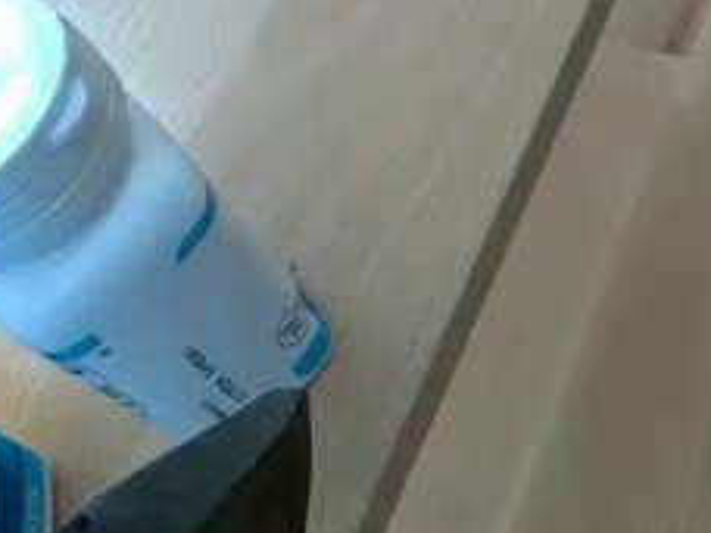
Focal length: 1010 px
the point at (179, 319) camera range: 16.2 centimetres.
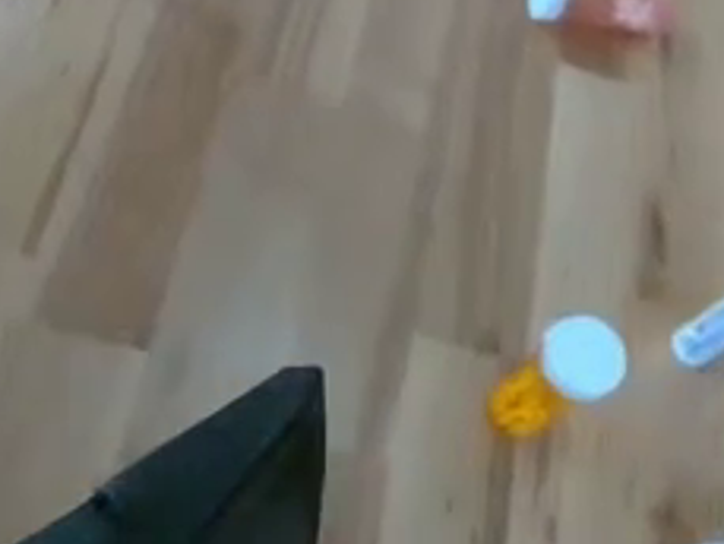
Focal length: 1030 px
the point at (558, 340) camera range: 32.0 centimetres.
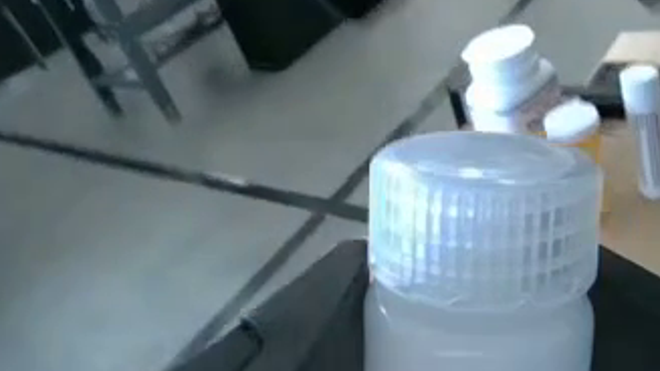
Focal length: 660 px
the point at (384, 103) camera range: 285.6 centimetres.
